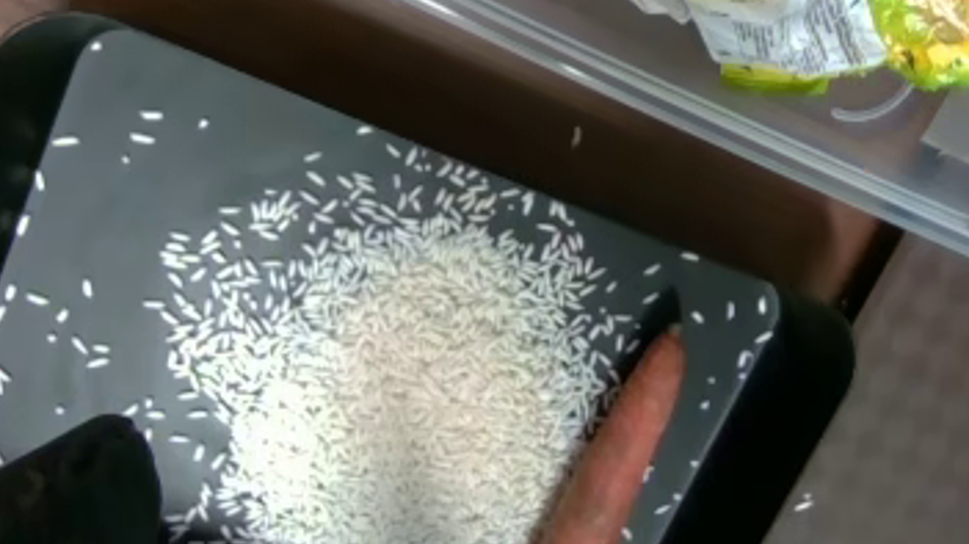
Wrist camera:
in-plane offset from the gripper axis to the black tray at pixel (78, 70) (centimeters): 14.3 to the left, 2.6 down
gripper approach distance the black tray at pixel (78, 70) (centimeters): 17.7
